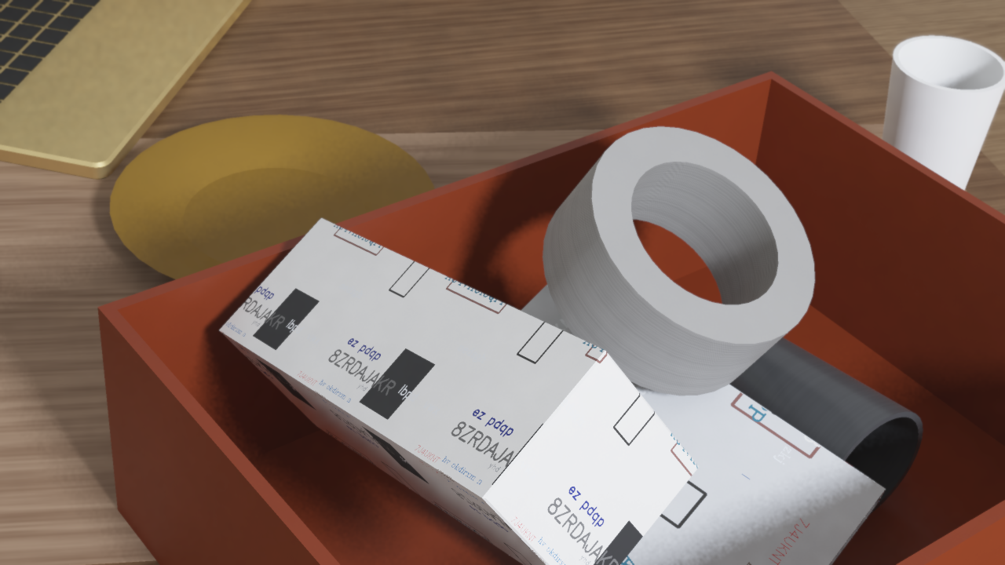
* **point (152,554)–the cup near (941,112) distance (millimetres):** 493
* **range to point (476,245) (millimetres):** 827
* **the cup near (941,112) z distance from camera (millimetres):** 933
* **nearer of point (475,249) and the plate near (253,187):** point (475,249)
